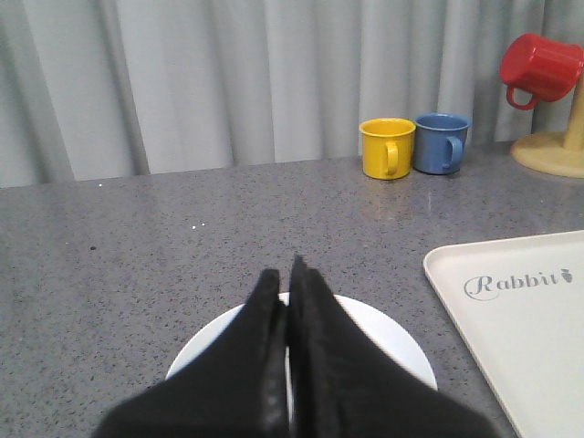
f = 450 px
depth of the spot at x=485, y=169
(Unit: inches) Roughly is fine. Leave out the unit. 25
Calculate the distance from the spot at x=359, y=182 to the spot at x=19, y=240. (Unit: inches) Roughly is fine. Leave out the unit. 17
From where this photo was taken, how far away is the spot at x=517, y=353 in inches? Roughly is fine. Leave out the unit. 13
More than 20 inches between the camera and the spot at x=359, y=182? Yes.
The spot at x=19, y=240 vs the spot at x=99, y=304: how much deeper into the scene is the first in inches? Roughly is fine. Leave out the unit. 5
